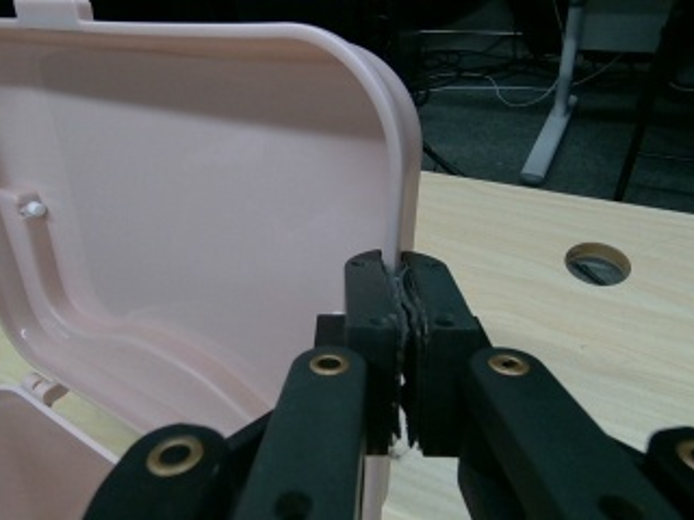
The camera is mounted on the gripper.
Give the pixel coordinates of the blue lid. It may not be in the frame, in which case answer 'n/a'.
n/a

From the camera, how far is the lid @ (161, 196) in inches? It may not be in the frame, in which case answer 'n/a'.
8 inches

